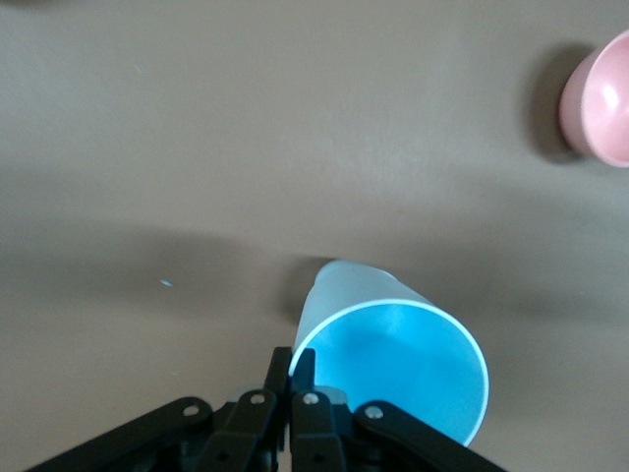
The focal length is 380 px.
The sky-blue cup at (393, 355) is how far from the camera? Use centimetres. 21.5 cm
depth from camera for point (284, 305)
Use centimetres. 39.7 cm
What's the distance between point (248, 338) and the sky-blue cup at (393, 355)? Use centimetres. 21.7 cm
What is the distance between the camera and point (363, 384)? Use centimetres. 20.8 cm
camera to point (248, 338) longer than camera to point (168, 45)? yes
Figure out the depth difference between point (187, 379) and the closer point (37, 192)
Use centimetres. 6.2 cm
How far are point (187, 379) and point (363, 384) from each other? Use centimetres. 24.8 cm
